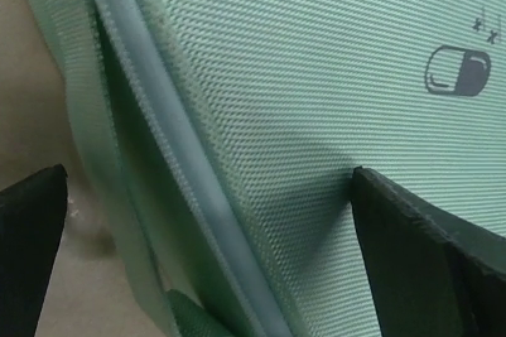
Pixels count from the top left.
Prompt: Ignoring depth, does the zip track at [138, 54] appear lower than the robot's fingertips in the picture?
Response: no

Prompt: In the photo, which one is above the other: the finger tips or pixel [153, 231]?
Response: the finger tips

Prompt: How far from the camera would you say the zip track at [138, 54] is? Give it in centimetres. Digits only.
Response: 10.9

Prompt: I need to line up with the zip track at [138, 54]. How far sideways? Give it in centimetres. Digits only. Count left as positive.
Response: 1.3

